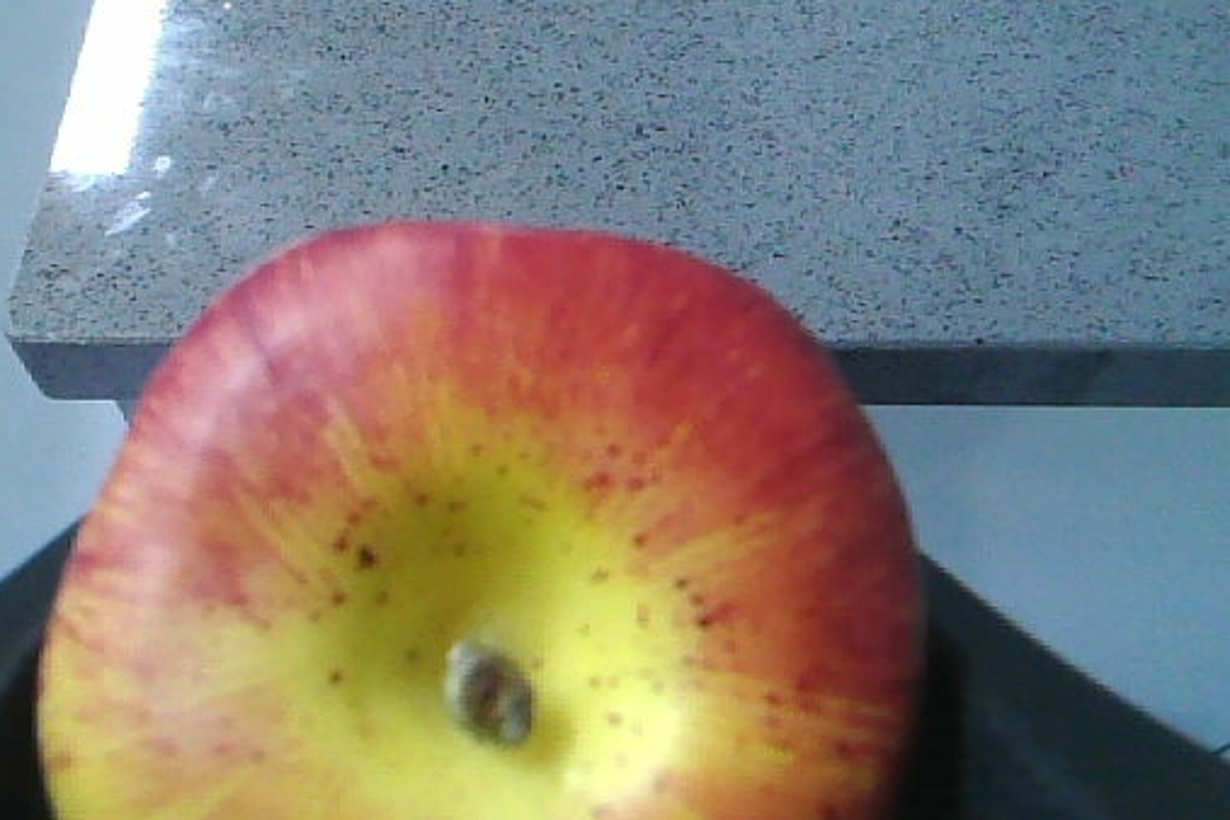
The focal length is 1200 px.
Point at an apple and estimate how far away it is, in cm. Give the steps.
Pixel: (486, 573)
Endpoints: (69, 565), (915, 565)
Size in the image = 915 - 69 = 846 px
Real size ~ 5.9 cm
Depth = focal length * real size / size in the image = 1200 * 5.9 / 846 = 8.4 cm
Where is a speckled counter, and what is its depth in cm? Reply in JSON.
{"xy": [687, 37], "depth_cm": 47.4}
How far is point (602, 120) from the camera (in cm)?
44.9
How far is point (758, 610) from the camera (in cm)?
8.0
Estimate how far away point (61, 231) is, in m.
0.42
